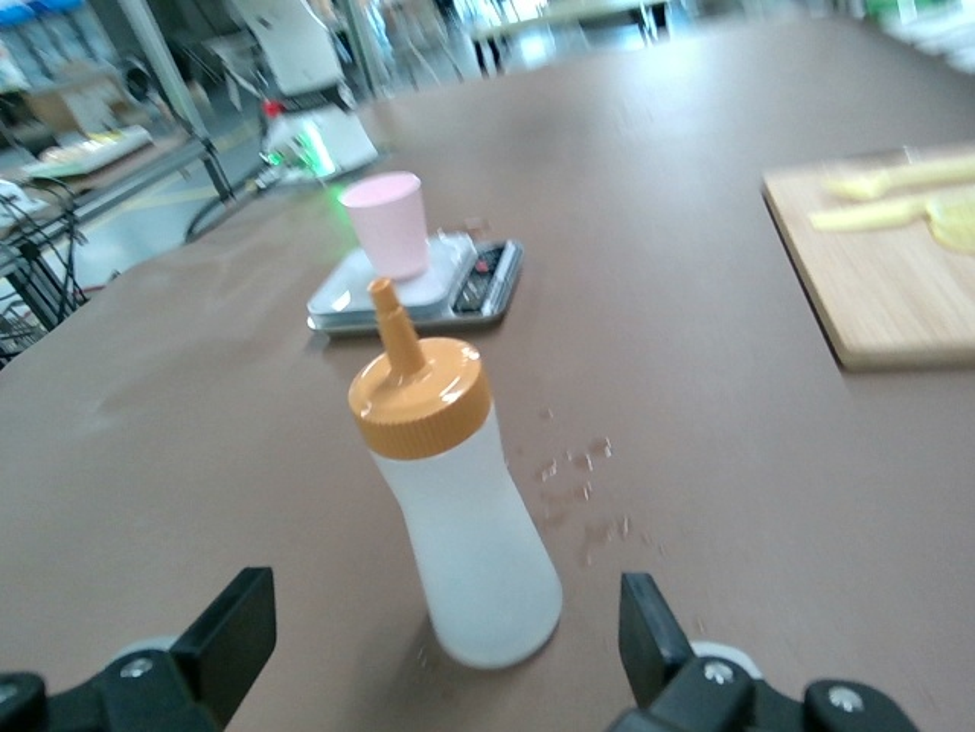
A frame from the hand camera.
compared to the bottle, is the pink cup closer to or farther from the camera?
Farther
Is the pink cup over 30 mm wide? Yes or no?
Yes
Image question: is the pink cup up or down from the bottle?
Up
